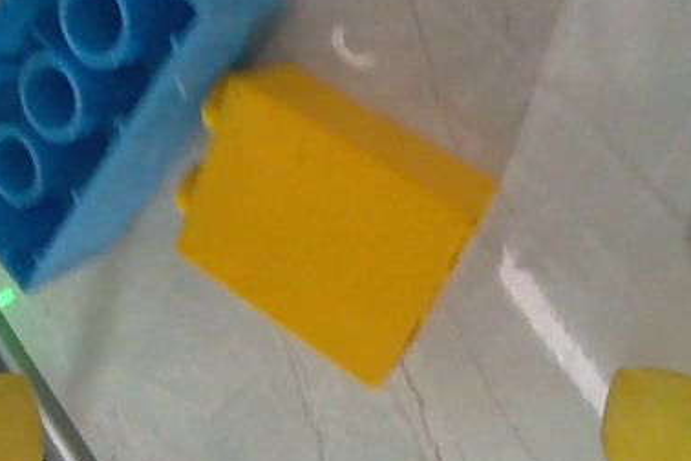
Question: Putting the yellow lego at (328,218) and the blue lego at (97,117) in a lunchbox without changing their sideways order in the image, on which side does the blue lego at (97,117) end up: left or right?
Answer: Left.

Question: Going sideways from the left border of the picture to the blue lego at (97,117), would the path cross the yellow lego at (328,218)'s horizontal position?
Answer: No.

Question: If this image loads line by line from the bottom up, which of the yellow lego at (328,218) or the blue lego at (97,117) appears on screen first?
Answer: The yellow lego.

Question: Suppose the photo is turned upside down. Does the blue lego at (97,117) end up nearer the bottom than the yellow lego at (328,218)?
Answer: Yes.

